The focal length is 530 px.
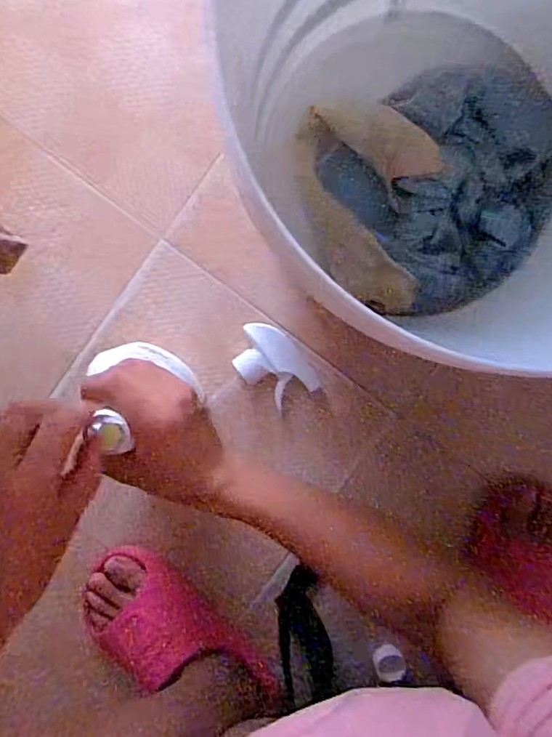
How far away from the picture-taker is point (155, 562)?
55.1cm

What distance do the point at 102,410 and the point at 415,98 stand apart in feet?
1.238

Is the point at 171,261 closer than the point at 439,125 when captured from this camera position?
No

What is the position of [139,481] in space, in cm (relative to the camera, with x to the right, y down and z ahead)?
(-9.1, 7.6, 35.9)

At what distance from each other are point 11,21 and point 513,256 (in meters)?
0.523

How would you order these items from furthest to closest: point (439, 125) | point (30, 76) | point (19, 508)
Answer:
point (30, 76), point (439, 125), point (19, 508)

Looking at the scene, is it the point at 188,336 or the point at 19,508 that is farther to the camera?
the point at 188,336

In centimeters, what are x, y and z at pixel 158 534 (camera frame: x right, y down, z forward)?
(-12.4, 17.5, 56.3)

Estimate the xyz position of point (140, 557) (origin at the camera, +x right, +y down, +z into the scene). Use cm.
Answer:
(-13.9, 19.5, 54.9)

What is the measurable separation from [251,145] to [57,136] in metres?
0.202

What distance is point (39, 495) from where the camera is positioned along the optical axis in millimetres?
278

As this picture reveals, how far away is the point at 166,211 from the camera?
52.4 cm

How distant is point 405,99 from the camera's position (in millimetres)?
471

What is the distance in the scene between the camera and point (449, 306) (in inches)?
18.79

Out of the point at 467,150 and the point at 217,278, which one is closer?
the point at 467,150

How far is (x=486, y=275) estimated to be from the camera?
0.475m

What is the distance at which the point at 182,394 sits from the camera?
0.347 metres

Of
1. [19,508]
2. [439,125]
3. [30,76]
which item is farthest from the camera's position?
[30,76]

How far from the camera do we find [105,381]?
1.119 feet

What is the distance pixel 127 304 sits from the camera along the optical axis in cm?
53.7

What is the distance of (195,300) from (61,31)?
0.287 m

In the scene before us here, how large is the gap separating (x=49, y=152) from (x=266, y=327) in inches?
10.91

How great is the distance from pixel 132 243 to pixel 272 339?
0.169m
